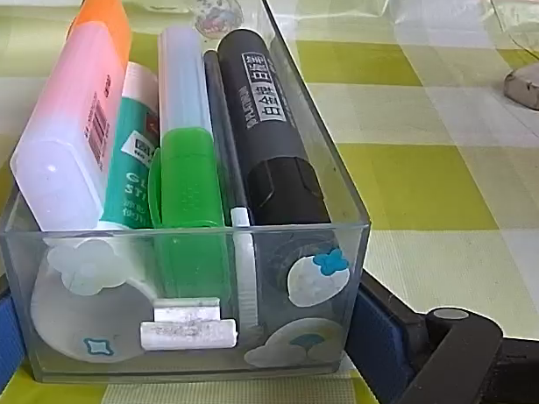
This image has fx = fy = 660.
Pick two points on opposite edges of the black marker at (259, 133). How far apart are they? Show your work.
Real size: about 1.5 cm
Edges: (235, 141), (293, 123)
Size in pixels = sqrt((293 - 235)^2 + (141 - 123)^2) = 61 px
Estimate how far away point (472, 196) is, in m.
0.20
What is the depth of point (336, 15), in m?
0.35
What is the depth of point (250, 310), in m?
0.13
